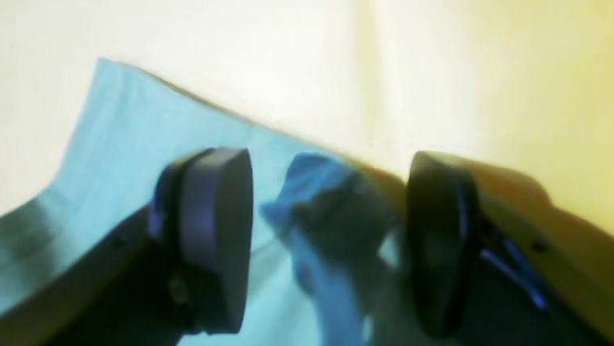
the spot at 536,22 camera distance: 115 mm
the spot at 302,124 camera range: 146 mm
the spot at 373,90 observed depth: 135 mm
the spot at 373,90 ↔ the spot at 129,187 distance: 110 mm
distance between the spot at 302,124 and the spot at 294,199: 25 mm
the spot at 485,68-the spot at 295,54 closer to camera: the spot at 485,68
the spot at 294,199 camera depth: 141 mm
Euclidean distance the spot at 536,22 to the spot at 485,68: 16 mm
